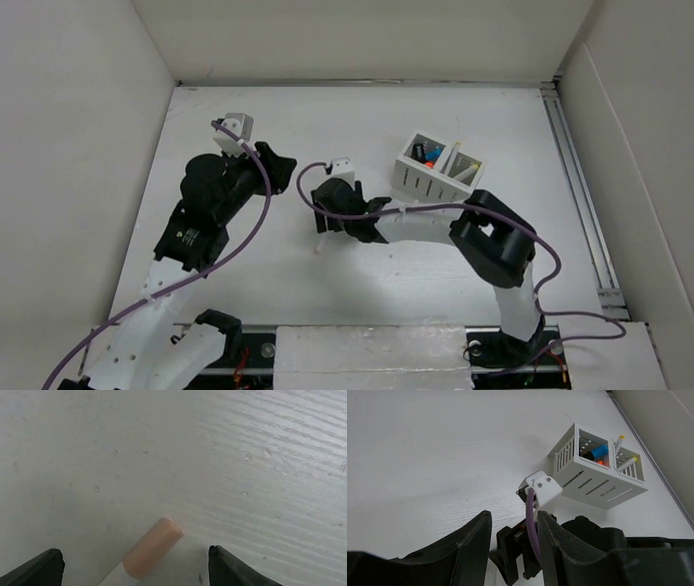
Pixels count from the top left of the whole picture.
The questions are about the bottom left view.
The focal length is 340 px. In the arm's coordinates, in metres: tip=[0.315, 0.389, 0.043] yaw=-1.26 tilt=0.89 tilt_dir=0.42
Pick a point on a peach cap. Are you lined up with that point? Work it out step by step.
Peach cap: at (149, 550)
Spot straight below the gripper: (139, 551)
Offset right in the image ≈ 0.004 m
Offset up in the image ≈ 0.001 m
Image right, in the arm's axes = (cos(yaw), sin(yaw)) = (cos(-1.26), sin(-1.26)) = (0.306, -0.952)
Image up, in the arm's axes = (-sin(yaw), cos(yaw)) = (0.952, 0.306)
Move = offset right × image right + offset up × image up = 0.004 × (0.306, -0.952) + 0.001 × (0.952, 0.306) = (0.002, -0.004) m
New position = tip + move = (0.315, 0.389) + (0.002, -0.004) = (0.317, 0.385) m
Length of the move = √(0.002² + (-0.004)²) = 0.004 m
Lined up (within 0.02 m)? 0.004 < 0.02, so yes
